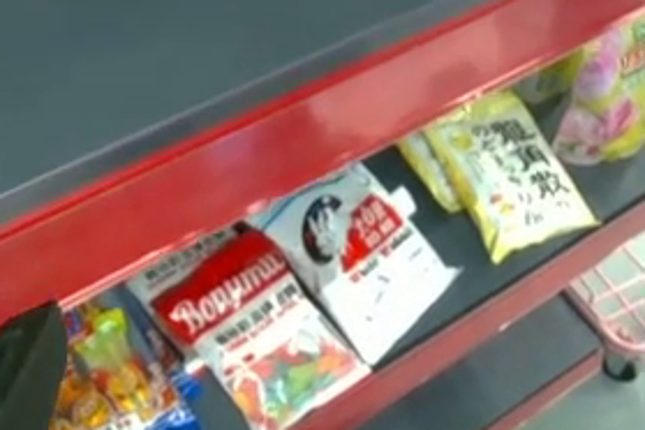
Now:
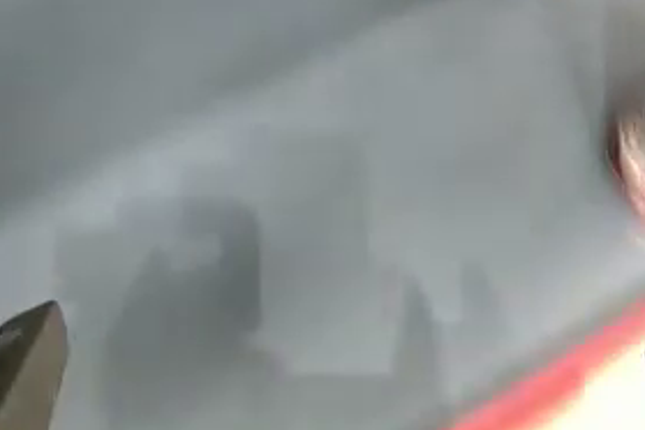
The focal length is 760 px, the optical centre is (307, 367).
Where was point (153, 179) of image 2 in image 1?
out of view
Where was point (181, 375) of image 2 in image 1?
[154, 29]
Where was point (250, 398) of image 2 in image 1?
[209, 43]
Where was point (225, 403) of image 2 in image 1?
[189, 45]
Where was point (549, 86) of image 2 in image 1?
out of view
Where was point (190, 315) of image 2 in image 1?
out of view
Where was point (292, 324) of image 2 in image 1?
[242, 2]
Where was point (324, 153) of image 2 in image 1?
out of view
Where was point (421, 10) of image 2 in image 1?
out of view
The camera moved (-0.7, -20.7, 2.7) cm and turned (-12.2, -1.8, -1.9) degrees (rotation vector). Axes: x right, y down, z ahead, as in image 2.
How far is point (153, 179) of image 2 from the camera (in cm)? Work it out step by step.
In image 1: out of view, so can't triangulate
Estimated depth ~ 26.6 cm
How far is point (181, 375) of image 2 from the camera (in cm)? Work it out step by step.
In image 1: (154, 29)
Lens distortion: small
Corrected for the turn = (154, 29) rotated by (12.2, 1.8, 1.9) degrees = (176, -191)
Shift in y = -191 - 375 = -566 px
Pixels from centre = -191 - 367 = -558 px
Depth = (focal length * move down - pixels from centre * move ahead) / shift = (760 * (-20.7) - (-558) * 2.7) / (-566) = (-15732 - (-1506.6)) / (-566) = -14225.4 / (-566) = 25.1 cm
